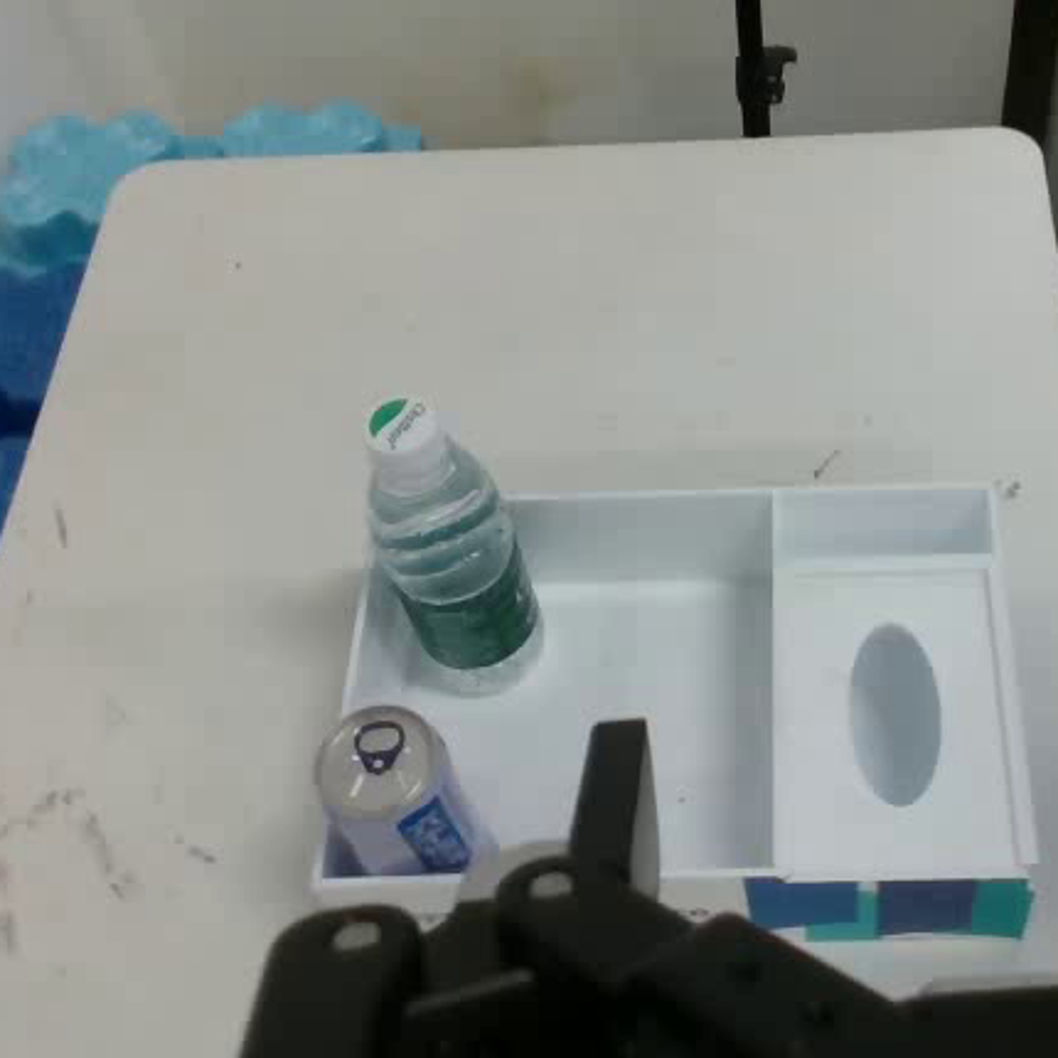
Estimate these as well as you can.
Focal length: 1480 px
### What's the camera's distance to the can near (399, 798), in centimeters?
57 centimeters.

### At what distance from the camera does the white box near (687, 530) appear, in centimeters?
73 centimeters.

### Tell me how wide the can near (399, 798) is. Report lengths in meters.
0.05 meters.

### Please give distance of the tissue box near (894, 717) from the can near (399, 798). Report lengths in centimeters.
21 centimeters.

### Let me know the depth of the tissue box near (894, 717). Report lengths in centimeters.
64 centimeters.

